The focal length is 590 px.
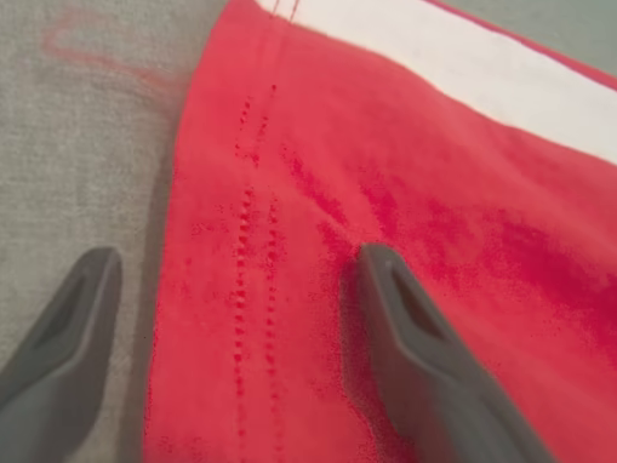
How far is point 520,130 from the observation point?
0.556ft

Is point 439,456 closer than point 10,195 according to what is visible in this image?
Yes

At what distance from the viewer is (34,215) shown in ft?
0.338

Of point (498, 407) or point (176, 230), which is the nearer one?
point (498, 407)

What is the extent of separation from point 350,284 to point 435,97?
64 millimetres

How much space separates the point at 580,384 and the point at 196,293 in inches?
3.13

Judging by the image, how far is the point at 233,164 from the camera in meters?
0.122

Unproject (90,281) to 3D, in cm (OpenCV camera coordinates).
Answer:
(-3.3, 0.8, 8.9)

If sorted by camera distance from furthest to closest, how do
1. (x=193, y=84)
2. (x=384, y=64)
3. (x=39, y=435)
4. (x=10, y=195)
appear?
(x=384, y=64) → (x=193, y=84) → (x=10, y=195) → (x=39, y=435)

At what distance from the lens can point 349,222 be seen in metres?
0.125

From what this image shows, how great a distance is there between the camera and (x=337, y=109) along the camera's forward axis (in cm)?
14.2

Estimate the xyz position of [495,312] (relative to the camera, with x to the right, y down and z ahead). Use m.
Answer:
(0.038, 0.017, 0.128)

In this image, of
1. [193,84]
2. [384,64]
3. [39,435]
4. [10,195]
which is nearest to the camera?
[39,435]

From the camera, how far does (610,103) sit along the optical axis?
0.201 m

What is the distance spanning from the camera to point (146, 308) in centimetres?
10.5

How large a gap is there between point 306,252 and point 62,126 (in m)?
0.056

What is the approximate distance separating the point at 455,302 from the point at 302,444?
4.7cm

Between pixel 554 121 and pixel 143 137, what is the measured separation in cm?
12.1

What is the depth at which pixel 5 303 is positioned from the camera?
0.301 ft

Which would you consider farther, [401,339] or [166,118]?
[166,118]

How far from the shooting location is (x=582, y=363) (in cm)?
12.9

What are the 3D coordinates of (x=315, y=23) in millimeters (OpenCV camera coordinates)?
(2, -56, 162)
